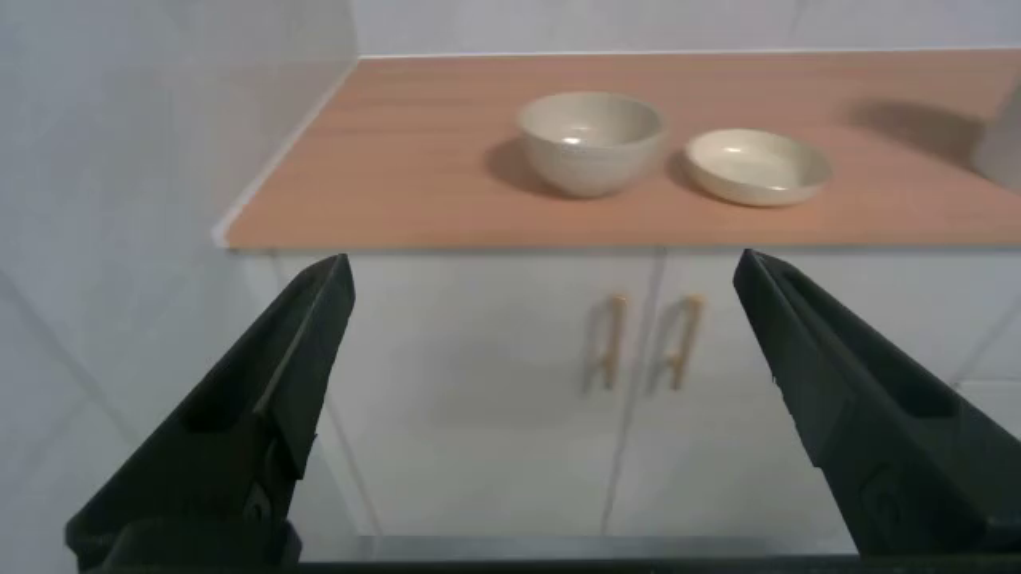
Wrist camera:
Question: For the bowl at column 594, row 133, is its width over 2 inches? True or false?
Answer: True.

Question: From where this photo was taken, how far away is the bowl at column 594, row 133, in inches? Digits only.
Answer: 22.2

